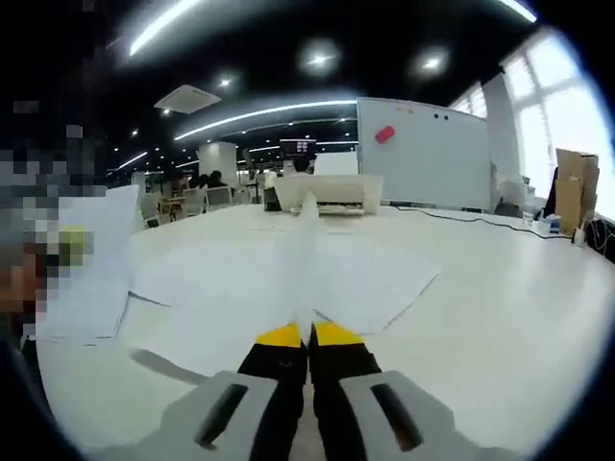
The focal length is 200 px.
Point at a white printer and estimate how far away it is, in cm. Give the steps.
Pixel: (329, 191)
Edge pixels: (276, 194), (381, 194)
Size in the image = 381 - 276 = 105 px
Actual size ≈ 41.1 cm
Depth = focal length × actual size / size in the image = 200 × 41.1 / 105 = 78.3 cm
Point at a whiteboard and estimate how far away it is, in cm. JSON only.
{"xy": [424, 149], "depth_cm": 91.6}
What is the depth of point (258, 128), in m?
5.052
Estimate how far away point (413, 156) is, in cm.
94.2
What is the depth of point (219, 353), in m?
0.128
